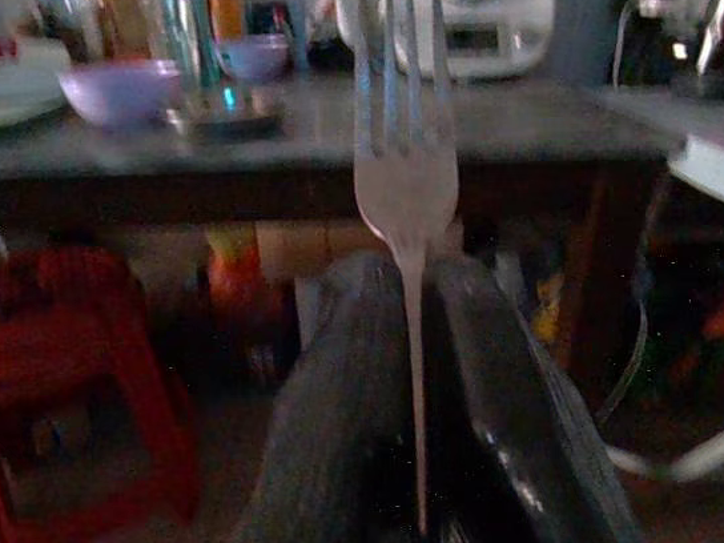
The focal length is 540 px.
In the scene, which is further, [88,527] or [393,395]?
[88,527]

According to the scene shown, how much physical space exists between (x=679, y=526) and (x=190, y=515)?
2.814ft

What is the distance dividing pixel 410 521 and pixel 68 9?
1251mm

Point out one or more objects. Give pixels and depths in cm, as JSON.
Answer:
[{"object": "silver fork", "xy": [405, 163], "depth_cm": 11.3}]

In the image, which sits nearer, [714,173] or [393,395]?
[393,395]

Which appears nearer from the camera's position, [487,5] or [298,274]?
[487,5]

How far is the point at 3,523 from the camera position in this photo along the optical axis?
83.4cm

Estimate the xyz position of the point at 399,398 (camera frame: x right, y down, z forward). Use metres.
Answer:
(0.004, 0.014, 0.062)

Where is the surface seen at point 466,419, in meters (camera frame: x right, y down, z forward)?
(0.012, 0.017, 0.061)

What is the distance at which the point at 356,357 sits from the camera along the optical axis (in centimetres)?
6.5

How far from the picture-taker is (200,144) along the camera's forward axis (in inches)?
22.58

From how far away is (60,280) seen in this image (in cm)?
87.5

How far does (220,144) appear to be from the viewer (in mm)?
570

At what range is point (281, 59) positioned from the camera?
38.98 inches

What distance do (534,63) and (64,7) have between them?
893 mm

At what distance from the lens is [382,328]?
7.0 cm

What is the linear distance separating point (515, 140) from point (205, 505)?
2.834 ft

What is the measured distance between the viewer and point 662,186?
58.2cm
